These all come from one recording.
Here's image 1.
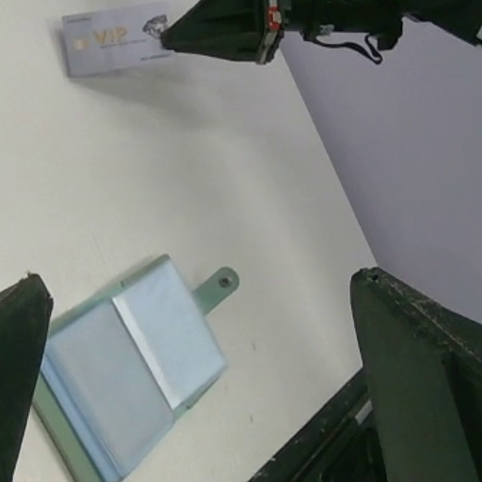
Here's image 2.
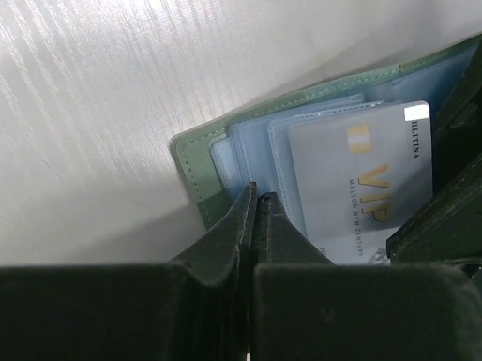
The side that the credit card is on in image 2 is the right.
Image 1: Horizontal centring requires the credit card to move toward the right.
